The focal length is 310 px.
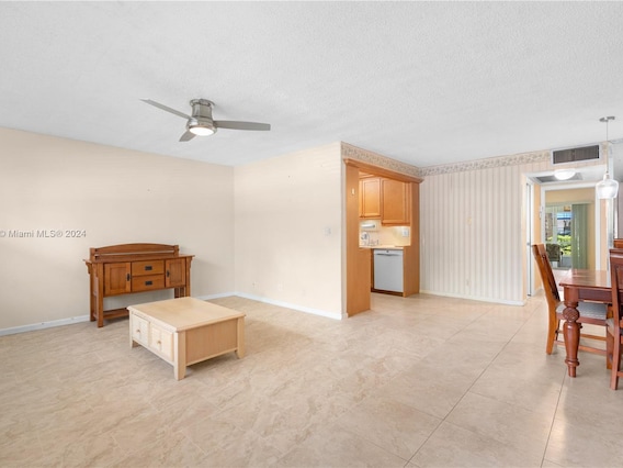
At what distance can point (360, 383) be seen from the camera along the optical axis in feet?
8.23

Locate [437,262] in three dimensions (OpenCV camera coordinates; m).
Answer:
(2.32, 0.52, 5.95)

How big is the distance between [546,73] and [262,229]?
163 inches

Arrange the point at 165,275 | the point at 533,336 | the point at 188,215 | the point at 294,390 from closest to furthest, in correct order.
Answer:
the point at 294,390 → the point at 533,336 → the point at 165,275 → the point at 188,215

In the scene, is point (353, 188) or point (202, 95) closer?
point (202, 95)

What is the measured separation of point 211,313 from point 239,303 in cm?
231

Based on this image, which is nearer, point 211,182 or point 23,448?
point 23,448

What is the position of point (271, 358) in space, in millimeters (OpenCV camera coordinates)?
(-389, 1191, 2980)

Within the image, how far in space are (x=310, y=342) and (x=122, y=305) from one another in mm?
2969

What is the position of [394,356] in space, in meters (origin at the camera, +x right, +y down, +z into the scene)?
(0.79, 1.18, 3.07)

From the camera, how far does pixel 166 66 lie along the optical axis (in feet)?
7.41

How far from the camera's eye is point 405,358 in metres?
3.01

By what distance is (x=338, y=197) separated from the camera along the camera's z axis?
4313mm

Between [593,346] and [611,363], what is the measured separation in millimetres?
720

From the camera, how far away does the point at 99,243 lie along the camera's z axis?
432 centimetres

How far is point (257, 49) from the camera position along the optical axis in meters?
2.10

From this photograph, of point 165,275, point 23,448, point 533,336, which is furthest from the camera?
point 165,275

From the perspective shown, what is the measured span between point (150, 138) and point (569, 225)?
414 inches

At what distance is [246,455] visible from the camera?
1689 mm

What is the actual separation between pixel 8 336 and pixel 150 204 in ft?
7.76

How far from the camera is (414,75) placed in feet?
8.20

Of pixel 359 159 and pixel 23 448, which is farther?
pixel 359 159

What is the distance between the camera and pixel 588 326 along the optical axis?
4.14 meters
